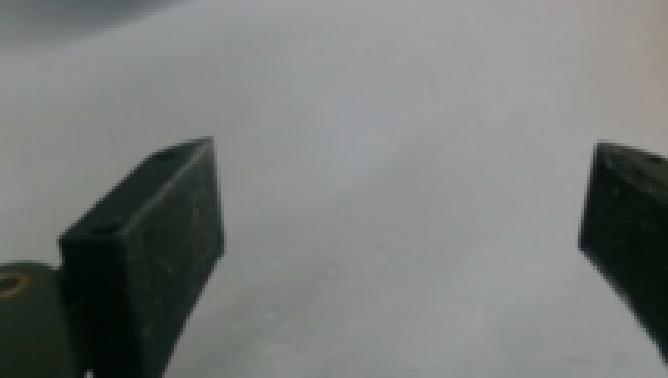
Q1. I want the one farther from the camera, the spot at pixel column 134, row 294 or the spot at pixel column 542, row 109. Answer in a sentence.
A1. The farther one is the spot at pixel column 542, row 109.

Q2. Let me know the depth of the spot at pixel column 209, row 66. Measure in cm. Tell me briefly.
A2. Looks like 17.7 cm.

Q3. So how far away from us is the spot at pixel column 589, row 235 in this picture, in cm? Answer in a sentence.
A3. The depth is 10.1 cm.

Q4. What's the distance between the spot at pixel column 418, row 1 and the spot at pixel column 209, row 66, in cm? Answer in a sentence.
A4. My estimate is 9.2 cm.

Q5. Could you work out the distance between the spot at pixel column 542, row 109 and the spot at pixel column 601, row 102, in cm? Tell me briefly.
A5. Approximately 3.0 cm.

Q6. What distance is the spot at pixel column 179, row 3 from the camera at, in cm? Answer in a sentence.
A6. It's 18.7 cm away.

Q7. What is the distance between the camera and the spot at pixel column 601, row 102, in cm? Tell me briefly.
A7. Approximately 20.3 cm.

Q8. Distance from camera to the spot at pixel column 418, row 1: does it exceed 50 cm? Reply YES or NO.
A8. NO

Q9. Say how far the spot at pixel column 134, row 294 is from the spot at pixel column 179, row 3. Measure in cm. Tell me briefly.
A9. Around 14.2 cm, point to point.

